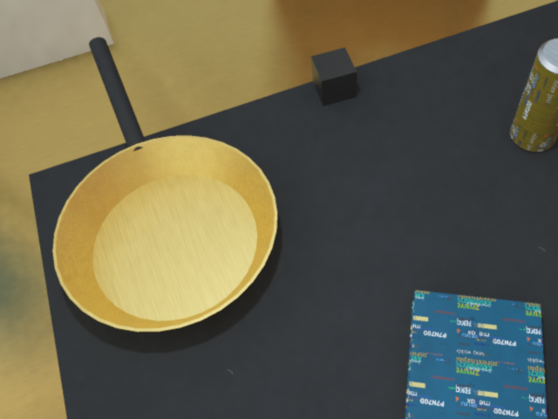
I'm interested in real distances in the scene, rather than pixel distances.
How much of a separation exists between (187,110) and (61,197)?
1.000 m

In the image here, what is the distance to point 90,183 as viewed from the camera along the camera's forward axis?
68.5 cm

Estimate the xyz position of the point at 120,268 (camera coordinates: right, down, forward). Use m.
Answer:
(-0.174, 0.065, 0.663)

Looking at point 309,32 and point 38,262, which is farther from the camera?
point 309,32

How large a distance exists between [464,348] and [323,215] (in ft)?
0.707

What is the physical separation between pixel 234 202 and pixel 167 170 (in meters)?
0.094

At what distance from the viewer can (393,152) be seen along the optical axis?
0.714 metres

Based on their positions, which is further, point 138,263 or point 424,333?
point 138,263

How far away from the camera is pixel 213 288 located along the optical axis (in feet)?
2.095

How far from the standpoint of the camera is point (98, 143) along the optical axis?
65.35 inches

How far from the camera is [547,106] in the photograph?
0.623 meters

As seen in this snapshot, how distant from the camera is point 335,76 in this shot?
72.7 centimetres

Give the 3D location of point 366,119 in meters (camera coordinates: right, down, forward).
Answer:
(0.111, -0.114, 0.745)

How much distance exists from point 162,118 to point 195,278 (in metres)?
1.116

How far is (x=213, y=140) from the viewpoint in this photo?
0.693m

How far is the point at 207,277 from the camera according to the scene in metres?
0.646

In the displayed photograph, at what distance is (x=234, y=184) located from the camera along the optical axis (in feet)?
2.297

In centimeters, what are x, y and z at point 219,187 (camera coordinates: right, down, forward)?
(-7.1, -2.6, 70.8)

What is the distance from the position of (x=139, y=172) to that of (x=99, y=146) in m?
1.005

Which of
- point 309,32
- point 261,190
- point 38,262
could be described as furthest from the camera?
point 309,32

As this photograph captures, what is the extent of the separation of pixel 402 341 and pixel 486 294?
10.3 cm

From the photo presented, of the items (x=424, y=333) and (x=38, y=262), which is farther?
(x=38, y=262)

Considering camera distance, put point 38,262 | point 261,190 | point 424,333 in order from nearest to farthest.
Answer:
point 424,333 → point 261,190 → point 38,262
